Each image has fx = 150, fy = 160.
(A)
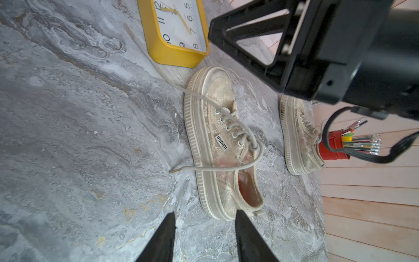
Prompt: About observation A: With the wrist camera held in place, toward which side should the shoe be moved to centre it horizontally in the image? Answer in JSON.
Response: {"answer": "left"}

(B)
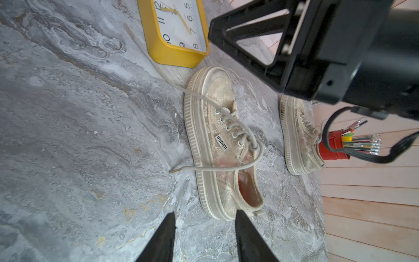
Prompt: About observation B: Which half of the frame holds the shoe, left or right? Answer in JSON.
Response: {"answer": "right"}

